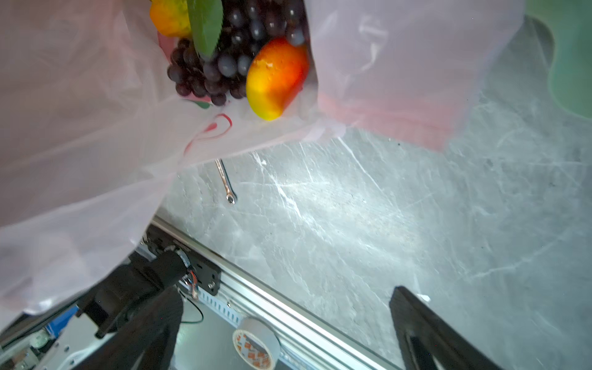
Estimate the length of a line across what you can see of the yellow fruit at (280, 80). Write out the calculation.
Real size: about 5.2 cm
Edges: (250, 68), (300, 89)
Size in pixels = sqrt((300 - 250)^2 + (89 - 68)^2) = 54 px
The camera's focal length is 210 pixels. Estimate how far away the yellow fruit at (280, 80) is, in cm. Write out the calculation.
Distance from the camera = focal length * real size / size in pixels = 210 * 5.2 / 54 = 20.2 cm
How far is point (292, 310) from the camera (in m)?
0.346
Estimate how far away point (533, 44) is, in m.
0.153
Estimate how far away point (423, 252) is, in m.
0.229
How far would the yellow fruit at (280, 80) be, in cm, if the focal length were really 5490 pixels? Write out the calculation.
Distance from the camera = focal length * real size / size in pixels = 5490 * 5.2 / 54 = 528.7 cm
